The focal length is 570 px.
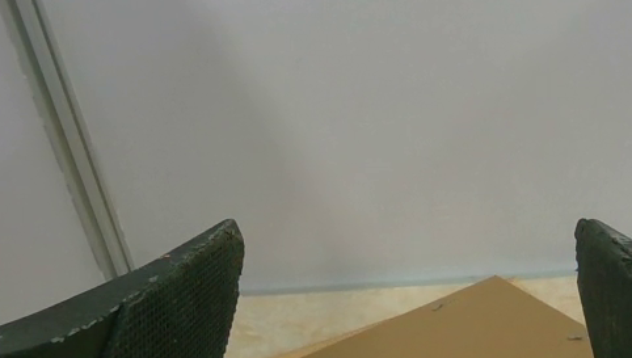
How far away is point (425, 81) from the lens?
66.6cm

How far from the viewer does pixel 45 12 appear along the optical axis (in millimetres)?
662

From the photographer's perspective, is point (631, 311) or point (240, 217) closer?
point (631, 311)

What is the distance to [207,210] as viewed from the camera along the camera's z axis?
78.6cm

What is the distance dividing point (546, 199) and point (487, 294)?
15.1 cm

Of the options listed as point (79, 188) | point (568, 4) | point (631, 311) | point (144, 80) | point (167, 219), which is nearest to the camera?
point (631, 311)

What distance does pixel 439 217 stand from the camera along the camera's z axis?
761 mm

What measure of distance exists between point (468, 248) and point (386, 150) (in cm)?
19.6

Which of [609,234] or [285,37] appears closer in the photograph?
[609,234]

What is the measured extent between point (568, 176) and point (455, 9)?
275mm

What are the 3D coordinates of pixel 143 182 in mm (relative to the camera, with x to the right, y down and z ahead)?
(-216, 4, 772)

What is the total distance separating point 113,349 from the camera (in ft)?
0.30

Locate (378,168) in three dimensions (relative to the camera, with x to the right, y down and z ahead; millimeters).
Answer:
(82, -14, 733)

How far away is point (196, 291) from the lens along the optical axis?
12.1 cm

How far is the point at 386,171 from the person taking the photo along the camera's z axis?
0.73m

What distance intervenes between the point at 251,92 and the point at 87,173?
0.749 feet

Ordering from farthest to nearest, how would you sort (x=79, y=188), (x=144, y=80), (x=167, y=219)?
(x=167, y=219) → (x=79, y=188) → (x=144, y=80)

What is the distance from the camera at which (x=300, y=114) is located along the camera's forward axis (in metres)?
0.70

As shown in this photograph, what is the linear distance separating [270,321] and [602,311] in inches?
26.78

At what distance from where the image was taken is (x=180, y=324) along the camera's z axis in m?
0.11

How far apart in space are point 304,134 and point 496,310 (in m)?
0.33

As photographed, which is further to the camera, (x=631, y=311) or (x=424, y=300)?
(x=424, y=300)

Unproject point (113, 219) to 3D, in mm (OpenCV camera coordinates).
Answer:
(-260, 52, 795)
